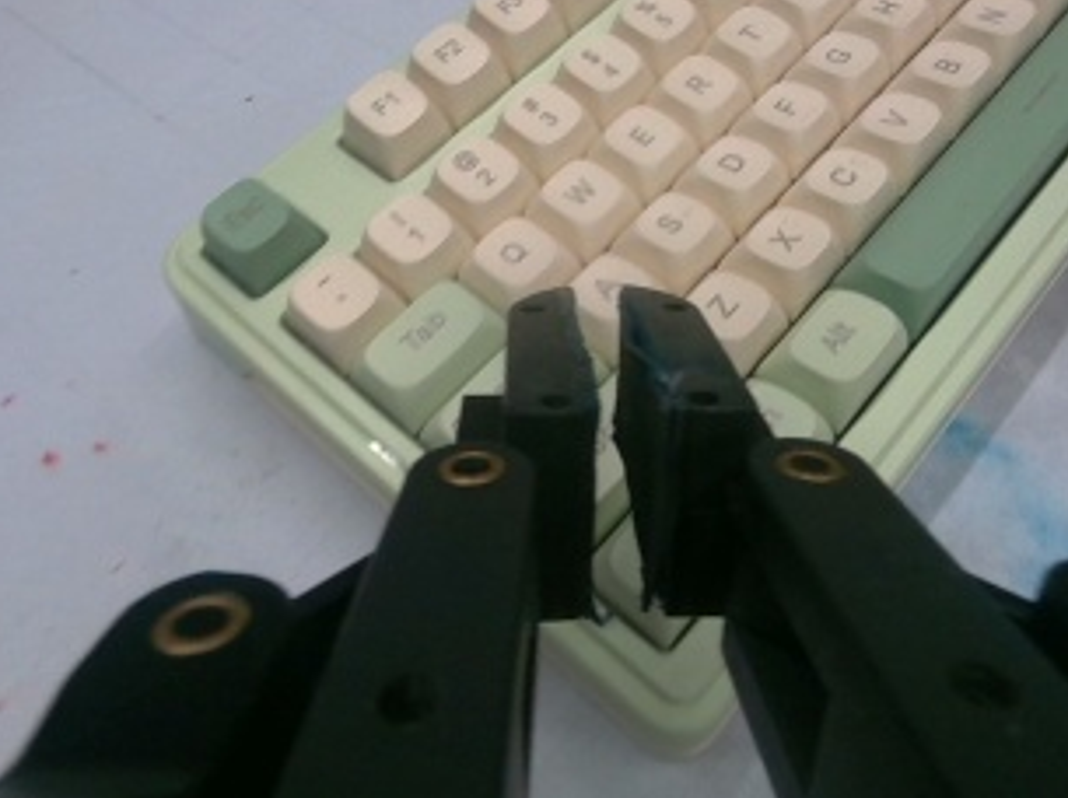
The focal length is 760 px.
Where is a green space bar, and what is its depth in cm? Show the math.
Location: (919, 253)
Edge pixels: (984, 106), (1054, 163)
Span in pixels = sqrt((1054 - 984)^2 + (163 - 106)^2) = 90 px
Real span ≈ 1.7 cm
Distance from the camera = focal length * real span / span in pixels = 760 * 1.7 / 90 = 14.4 cm
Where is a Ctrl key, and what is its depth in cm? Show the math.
Location: (264, 236)
Edge pixels: (217, 196), (288, 267)
Span in pixels = sqrt((288 - 217)^2 + (267 - 196)^2) = 100 px
Real span ≈ 2.0 cm
Distance from the camera = focal length * real span / span in pixels = 760 * 2.0 / 100 = 15.2 cm
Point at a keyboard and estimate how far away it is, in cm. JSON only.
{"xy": [831, 155], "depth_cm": 14.7}
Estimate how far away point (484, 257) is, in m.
0.14
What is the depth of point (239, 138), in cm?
21.8
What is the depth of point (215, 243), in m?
0.15
